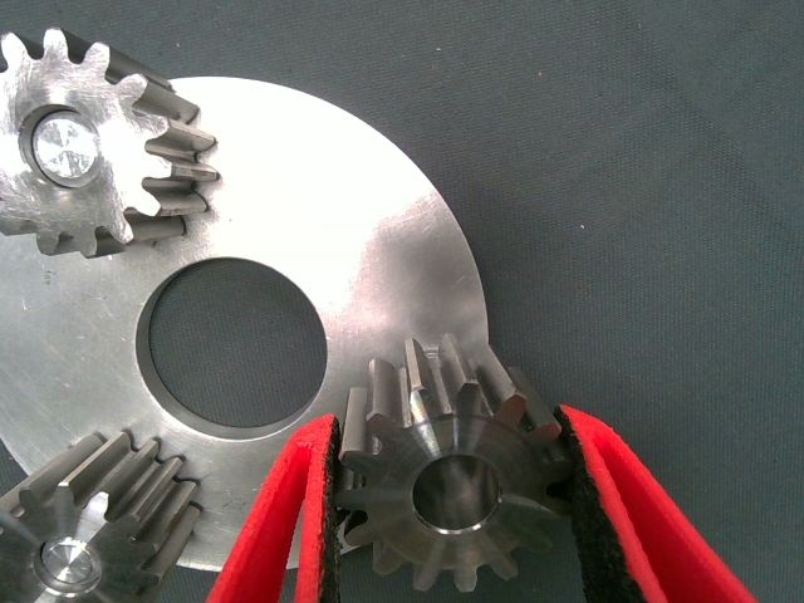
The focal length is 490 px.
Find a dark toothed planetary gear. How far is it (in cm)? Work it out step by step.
Location: (454, 455)
Edges: (437, 574), (472, 352)
Size in the image = √((472 - 437)² + (574 - 352)²) = 225 px
Actual size ≈ 4.4 cm
Depth = focal length × actual size / size in the image = 490 × 4.4 / 225 = 9.6 cm
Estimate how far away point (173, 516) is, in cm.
12.4
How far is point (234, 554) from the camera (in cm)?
6.4
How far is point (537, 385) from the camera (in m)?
0.144
